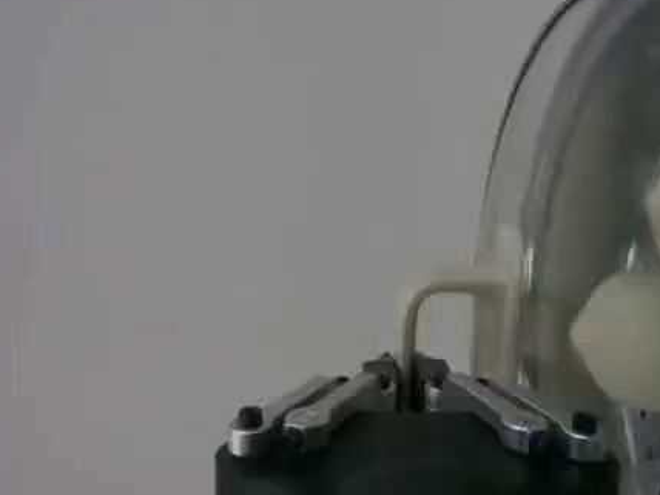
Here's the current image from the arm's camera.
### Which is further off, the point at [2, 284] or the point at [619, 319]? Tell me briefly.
The point at [2, 284] lies farther out.

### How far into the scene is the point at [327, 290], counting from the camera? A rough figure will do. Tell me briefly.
About 21 inches.

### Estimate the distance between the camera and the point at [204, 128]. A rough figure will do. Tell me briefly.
That's 20 inches.

